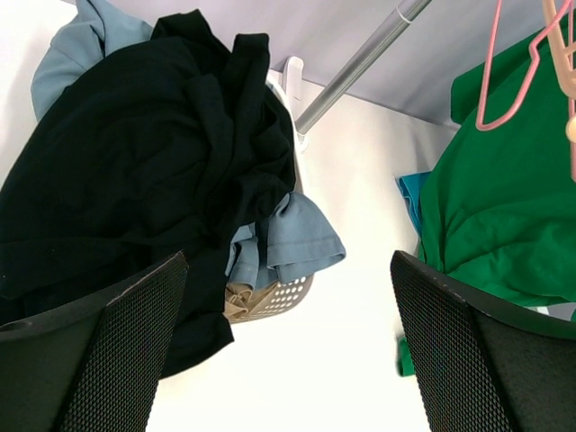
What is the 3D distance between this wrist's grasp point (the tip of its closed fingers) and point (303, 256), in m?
0.229

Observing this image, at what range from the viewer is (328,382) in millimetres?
420

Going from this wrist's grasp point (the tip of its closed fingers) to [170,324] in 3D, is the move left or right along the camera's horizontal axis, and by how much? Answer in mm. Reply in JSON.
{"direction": "left", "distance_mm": 43}

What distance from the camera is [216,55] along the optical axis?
0.403 metres

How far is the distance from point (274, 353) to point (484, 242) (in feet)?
1.232

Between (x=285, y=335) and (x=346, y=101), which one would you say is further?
(x=346, y=101)

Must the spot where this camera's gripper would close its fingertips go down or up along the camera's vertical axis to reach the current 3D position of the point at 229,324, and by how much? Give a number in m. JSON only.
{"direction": "down", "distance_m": 0.076}

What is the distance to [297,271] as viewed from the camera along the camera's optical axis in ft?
1.228

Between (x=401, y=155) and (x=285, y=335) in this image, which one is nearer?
(x=285, y=335)

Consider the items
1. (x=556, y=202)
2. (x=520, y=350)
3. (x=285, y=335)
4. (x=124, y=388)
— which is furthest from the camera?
(x=556, y=202)

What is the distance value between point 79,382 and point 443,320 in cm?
9.3

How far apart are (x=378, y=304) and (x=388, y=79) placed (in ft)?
1.483

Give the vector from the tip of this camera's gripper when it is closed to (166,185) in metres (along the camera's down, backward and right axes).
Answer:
(-0.043, -0.155, -0.106)

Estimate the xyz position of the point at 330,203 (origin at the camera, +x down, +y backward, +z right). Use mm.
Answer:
(-18, -550, 62)

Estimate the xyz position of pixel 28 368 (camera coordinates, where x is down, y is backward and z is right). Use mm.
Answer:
(27, -60, -46)

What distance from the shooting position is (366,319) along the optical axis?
19.12 inches

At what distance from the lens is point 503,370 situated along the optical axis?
0.234 ft

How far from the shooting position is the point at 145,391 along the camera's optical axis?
10.8 centimetres

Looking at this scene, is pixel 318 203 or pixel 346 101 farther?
pixel 346 101

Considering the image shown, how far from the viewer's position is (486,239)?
550 millimetres

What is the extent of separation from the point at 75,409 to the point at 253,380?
1.107ft

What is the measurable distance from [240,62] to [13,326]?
34.3 centimetres

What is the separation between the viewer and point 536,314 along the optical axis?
0.270 ft

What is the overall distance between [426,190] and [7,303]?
605mm

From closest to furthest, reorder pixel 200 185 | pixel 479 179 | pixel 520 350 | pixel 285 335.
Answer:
pixel 520 350
pixel 200 185
pixel 285 335
pixel 479 179

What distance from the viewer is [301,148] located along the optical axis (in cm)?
54.2

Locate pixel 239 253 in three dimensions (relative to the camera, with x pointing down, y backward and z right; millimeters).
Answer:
(42, -387, -56)
